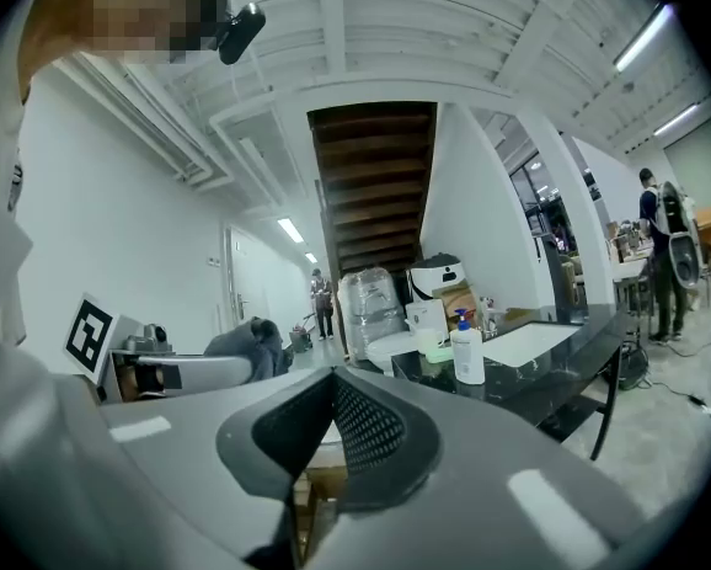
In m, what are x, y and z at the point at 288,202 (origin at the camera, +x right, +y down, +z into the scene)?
(-1.000, -1.244, 2.537)

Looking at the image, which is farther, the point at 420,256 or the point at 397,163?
the point at 420,256

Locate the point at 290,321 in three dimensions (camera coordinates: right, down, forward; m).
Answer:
(-1.354, 0.789, 3.745)

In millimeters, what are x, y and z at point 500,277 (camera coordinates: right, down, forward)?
(1227, -52, 1378)

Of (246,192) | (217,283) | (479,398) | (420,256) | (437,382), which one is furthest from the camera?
(420,256)

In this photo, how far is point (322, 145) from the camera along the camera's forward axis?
60.49 inches

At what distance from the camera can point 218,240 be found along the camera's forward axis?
5.878 feet

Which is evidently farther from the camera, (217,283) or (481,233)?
(217,283)

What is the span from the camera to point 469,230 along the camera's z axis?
164.2 centimetres

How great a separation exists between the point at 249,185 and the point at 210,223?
656 mm

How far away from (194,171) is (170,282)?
3.591 ft

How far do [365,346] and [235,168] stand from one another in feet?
7.464

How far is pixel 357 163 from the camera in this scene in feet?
5.786

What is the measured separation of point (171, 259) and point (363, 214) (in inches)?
81.10

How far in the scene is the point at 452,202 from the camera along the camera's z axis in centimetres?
178.3

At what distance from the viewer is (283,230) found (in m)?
3.357

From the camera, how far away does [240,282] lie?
2.113 meters

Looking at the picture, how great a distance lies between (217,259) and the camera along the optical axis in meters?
1.737

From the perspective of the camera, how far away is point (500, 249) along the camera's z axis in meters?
1.323

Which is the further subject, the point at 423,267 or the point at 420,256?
the point at 420,256

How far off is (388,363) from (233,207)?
2658mm

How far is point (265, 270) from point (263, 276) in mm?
149

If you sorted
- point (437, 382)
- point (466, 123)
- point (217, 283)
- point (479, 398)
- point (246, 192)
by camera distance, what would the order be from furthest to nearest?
point (246, 192), point (217, 283), point (466, 123), point (437, 382), point (479, 398)
